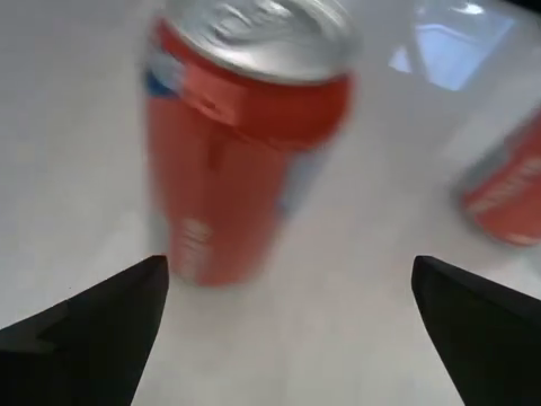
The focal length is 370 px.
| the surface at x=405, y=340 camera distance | 8 in |
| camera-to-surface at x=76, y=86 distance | 9 in |
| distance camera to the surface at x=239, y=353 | 7 in |
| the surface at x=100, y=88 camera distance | 9 in |
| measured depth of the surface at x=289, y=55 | 4 in |
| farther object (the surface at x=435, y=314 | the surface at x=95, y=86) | the surface at x=95, y=86 |
